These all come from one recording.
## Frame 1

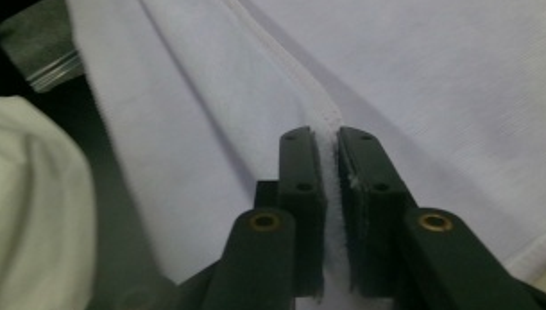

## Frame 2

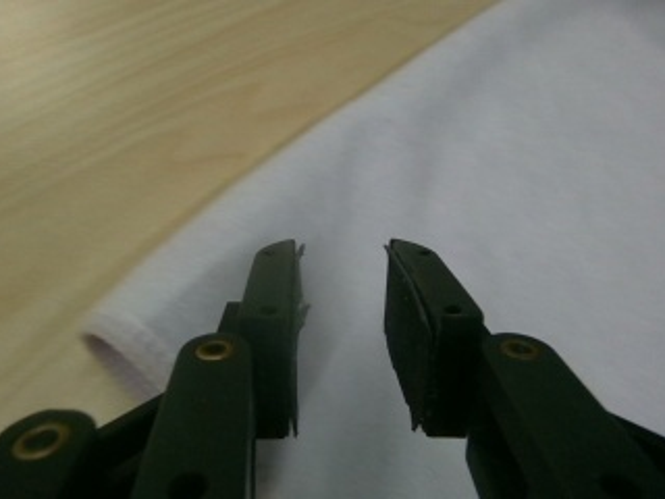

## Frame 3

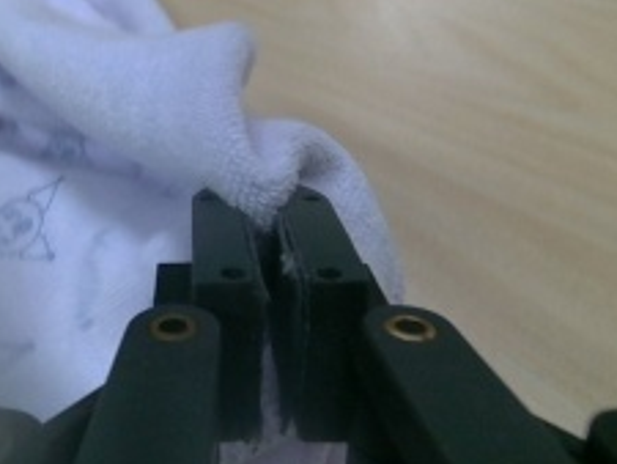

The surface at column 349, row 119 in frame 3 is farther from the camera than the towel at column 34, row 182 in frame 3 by 2.7 inches.
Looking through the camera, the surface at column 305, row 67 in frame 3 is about 9.7 inches away.
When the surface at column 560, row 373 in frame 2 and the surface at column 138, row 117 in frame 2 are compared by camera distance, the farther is the surface at column 138, row 117 in frame 2.
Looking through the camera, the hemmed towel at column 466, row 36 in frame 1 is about 6.5 inches away.
